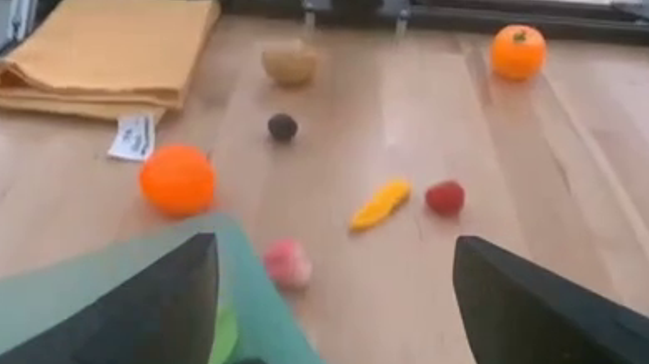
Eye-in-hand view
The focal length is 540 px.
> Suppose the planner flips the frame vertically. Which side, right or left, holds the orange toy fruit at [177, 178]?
Left
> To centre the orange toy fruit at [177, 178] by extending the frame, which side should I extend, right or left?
Left
